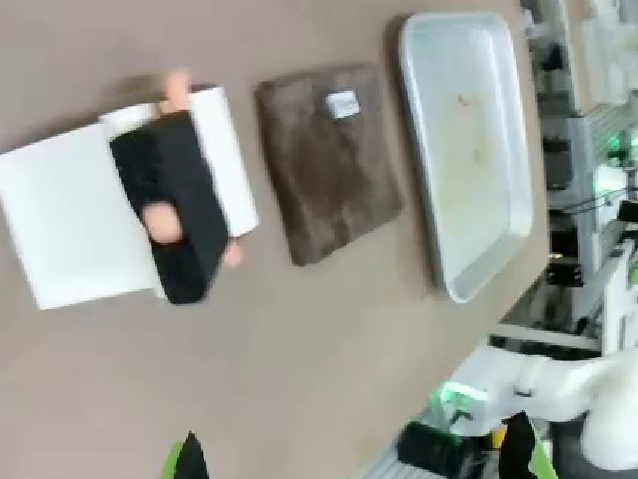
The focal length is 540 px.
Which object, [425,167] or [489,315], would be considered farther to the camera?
[489,315]

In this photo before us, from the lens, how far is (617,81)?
186.6 cm

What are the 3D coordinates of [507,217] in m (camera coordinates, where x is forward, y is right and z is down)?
(0.821, 0.297, -0.037)

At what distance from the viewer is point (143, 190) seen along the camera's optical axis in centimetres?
22.1

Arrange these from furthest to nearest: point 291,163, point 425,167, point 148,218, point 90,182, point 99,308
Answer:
1. point 425,167
2. point 291,163
3. point 99,308
4. point 90,182
5. point 148,218

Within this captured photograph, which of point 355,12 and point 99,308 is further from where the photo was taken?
point 355,12

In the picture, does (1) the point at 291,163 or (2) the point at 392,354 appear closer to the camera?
(1) the point at 291,163

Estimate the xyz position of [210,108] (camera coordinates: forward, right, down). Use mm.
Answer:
(346, -71, -87)

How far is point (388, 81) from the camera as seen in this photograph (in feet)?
1.898

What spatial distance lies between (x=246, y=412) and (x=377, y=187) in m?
0.261

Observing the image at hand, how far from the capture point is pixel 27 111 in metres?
0.305

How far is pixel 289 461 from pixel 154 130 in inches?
15.02

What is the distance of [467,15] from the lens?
2.179 ft

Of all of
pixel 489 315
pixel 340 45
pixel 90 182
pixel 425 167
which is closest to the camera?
pixel 90 182

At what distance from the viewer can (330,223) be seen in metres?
0.505

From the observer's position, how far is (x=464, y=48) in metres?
0.703

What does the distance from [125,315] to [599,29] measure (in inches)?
80.92

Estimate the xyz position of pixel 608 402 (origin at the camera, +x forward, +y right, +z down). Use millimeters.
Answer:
(783, 483, 263)

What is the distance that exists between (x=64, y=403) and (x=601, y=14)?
2291mm

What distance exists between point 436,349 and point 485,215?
21.3cm

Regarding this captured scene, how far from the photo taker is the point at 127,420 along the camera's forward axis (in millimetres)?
367

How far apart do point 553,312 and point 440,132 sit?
7.496 feet

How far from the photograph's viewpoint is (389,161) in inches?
22.43
